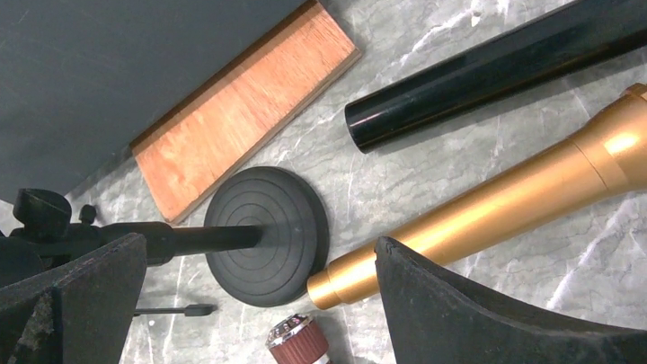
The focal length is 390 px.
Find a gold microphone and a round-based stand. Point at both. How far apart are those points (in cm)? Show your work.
Gold microphone: at (590, 168), depth ≈ 18.1 cm
Round-based stand: at (265, 199), depth ≈ 29.6 cm
Offset across the image ≈ 15.6 cm
Depth offset = 29.6 − 18.1 = 11.5 cm
Straight-line distance = √(offset across the image² + depth offset²) = √(15.6² + 11.5²) = 19.4 cm
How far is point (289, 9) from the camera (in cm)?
27.5
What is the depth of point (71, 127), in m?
0.34
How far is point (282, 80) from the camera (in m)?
0.30
